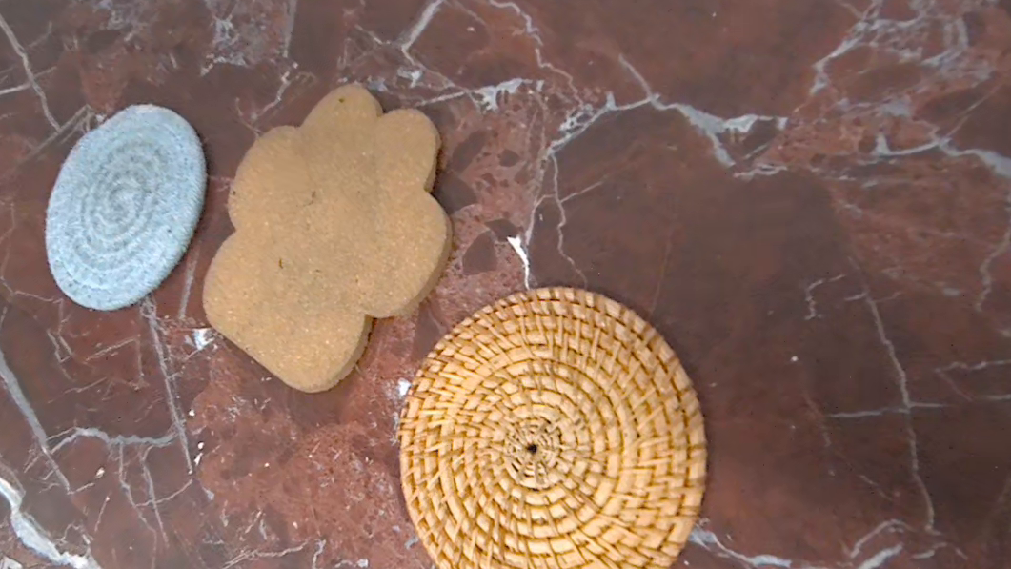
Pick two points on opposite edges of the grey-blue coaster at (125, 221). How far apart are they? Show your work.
Actual size: about 10.5 cm
Edges: (81, 305), (168, 108)
Size in pixels = sqrt((168 - 81)^2 + (305 - 108)^2) = 215 px
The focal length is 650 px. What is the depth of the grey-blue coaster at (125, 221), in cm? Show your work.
Distance from the camera = focal length * actual size / size in pixels = 650 * 10.5 / 215 = 31.7 cm
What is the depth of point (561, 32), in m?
0.26
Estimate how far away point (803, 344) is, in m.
0.20
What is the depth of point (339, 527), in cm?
25.2
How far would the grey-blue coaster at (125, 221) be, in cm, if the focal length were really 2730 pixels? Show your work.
Distance from the camera = focal length * actual size / size in pixels = 2730 * 10.5 / 215 = 133.3 cm
